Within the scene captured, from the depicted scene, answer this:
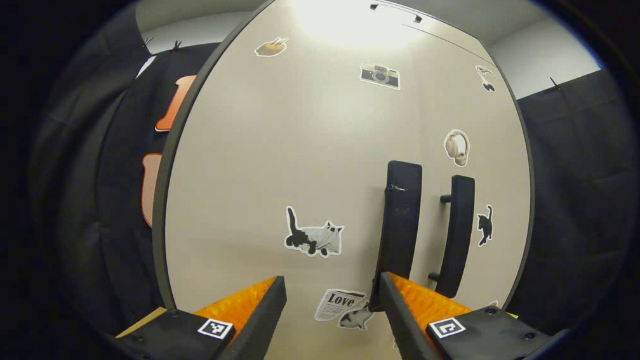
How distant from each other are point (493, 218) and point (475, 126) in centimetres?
14.1

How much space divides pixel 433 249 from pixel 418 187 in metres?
0.090

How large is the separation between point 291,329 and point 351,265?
108 mm

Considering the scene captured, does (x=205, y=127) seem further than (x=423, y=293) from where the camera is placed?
Yes

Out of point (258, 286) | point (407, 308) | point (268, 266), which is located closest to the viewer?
point (407, 308)

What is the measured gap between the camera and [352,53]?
209 millimetres

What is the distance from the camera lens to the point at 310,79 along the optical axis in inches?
7.76

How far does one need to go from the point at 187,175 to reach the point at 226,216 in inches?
2.47

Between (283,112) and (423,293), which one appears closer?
(423,293)

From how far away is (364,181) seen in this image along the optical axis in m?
0.183

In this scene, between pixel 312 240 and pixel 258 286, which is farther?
pixel 312 240

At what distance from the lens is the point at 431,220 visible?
0.181 meters

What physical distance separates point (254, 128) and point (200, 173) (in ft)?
0.235

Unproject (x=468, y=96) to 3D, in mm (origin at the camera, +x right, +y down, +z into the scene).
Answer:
(210, -140, 213)

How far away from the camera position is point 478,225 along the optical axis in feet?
0.608

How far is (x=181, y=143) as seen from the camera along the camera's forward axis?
172 millimetres

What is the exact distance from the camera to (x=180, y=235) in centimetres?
16.0

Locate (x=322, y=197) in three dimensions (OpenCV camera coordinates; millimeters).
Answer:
(2, 17, 178)

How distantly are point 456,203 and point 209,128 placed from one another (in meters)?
0.249

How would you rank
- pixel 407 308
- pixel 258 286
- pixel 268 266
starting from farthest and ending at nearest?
pixel 268 266, pixel 258 286, pixel 407 308

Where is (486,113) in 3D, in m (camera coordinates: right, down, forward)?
(0.244, -0.116, 0.211)

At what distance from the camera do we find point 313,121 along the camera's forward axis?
18.9 centimetres

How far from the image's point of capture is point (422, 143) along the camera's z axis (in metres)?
0.193
